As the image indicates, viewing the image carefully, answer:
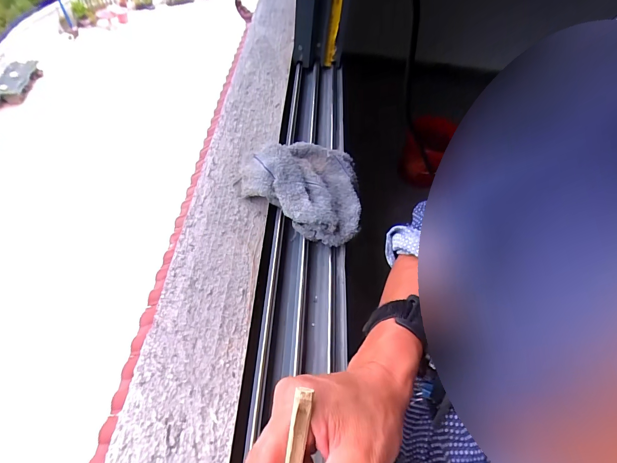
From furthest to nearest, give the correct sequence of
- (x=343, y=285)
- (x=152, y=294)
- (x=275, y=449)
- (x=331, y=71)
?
1. (x=152, y=294)
2. (x=331, y=71)
3. (x=343, y=285)
4. (x=275, y=449)

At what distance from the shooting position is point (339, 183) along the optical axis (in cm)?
45.7

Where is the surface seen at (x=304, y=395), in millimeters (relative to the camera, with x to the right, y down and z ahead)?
(-2, 95, 193)

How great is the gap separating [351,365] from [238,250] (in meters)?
0.209

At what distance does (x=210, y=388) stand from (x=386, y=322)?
183mm

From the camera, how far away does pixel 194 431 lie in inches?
12.03

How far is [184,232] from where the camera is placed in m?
0.432

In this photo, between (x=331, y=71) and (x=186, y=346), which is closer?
(x=186, y=346)

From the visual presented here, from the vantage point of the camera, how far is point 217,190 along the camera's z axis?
478 mm

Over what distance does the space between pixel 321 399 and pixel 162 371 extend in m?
0.201

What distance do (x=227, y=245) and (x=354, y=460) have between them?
0.951ft

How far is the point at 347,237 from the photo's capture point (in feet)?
1.307

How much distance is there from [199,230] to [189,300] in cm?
9.7

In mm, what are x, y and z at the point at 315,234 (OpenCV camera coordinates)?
(8, 4, 393)

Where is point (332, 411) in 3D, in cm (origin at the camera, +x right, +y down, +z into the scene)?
(1.5, 11.0, 20.5)

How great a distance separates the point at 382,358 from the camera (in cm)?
25.8

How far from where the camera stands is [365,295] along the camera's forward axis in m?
1.694

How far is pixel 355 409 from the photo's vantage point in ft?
0.692

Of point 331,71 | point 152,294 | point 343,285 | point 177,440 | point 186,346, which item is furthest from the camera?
point 152,294

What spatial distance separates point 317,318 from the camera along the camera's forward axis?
36.4cm

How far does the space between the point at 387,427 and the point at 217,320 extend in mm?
217

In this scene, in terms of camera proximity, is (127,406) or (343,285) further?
(343,285)

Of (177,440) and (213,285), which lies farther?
(213,285)
